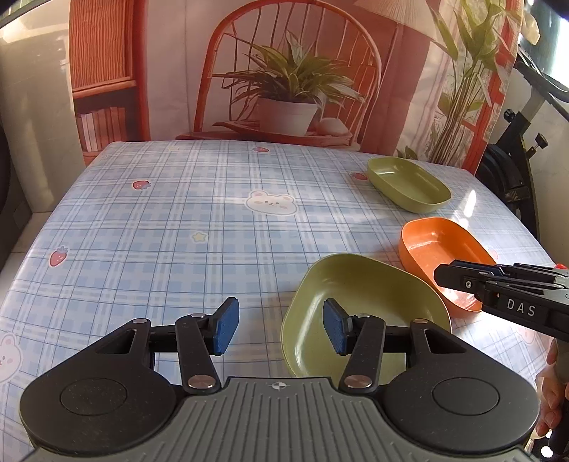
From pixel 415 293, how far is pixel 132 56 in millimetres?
653

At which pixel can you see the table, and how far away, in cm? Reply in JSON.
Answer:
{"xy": [178, 220], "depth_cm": 30.3}

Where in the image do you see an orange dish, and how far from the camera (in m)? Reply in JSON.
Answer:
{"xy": [445, 249], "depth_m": 0.330}

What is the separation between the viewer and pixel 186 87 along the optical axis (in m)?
0.491

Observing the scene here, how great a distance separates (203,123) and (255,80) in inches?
6.23

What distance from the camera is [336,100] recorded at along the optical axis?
1.868 ft

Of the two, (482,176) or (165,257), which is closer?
(165,257)

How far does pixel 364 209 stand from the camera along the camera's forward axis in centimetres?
37.6

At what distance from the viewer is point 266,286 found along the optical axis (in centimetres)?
25.4

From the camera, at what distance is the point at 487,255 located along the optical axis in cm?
28.8

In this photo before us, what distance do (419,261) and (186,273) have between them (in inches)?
10.69

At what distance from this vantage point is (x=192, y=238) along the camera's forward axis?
0.940 feet

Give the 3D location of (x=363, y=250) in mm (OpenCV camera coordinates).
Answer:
(101, 13, 311)

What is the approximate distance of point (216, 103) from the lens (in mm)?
534

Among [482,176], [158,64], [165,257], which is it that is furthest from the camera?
[482,176]

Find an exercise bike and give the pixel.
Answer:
(519,167)

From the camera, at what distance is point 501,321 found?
0.799 ft

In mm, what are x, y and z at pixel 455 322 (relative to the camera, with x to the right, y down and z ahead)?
(195, 92, 240)

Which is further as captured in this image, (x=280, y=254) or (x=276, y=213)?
(x=276, y=213)

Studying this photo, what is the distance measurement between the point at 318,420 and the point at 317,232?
0.283 m
